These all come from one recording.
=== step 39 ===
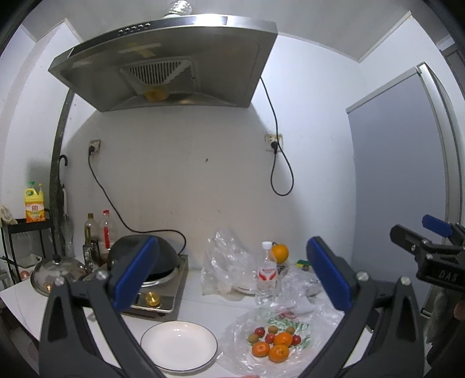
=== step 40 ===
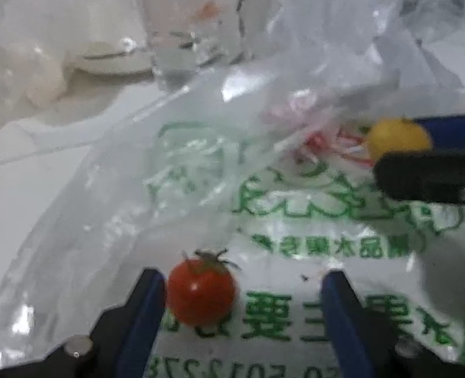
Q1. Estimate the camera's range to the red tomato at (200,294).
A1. 0.128 m from the camera.

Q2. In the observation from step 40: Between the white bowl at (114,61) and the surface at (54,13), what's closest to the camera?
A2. The surface at (54,13), by the look of it.

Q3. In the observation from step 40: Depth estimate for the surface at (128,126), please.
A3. That's 0.141 m.

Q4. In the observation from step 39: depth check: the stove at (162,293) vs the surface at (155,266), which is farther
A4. The surface at (155,266) is further away.

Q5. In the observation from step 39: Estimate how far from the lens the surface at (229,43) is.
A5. Roughly 0.429 m.

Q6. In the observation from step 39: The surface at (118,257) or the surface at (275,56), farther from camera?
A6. It would be the surface at (275,56).

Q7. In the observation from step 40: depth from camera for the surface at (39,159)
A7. Roughly 0.241 m.

